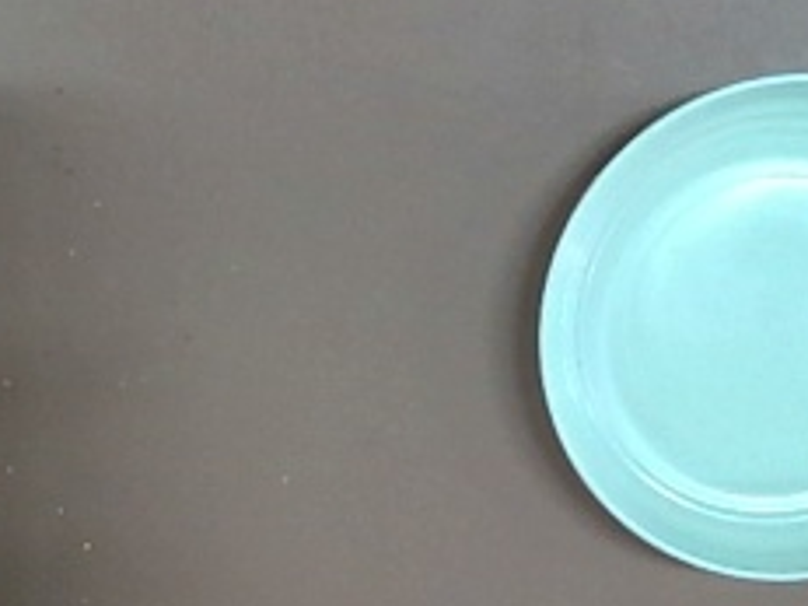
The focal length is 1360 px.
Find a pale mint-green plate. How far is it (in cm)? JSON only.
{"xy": [795, 292], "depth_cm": 53.7}
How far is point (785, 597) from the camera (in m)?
0.564
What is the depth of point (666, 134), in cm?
51.9
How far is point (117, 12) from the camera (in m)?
0.536
